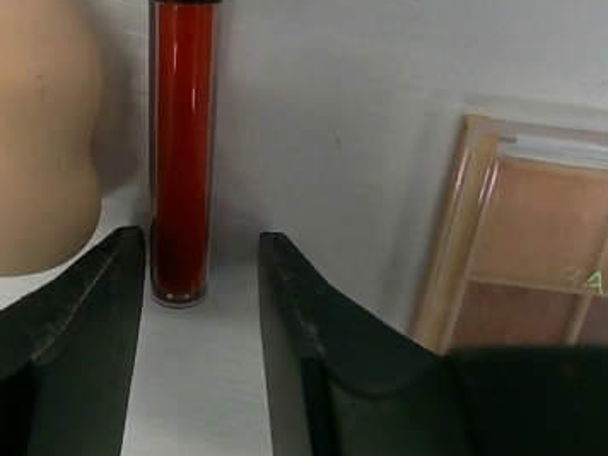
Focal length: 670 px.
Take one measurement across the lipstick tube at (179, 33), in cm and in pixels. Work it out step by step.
True size ≈ 1.2 cm
Endpoints: (151, 32), (215, 35)
Apparent size = sqrt((215 - 151)^2 + (35 - 32)^2) = 64 px
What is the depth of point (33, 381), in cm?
6.8
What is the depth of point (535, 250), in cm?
13.9
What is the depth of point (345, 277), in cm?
15.1
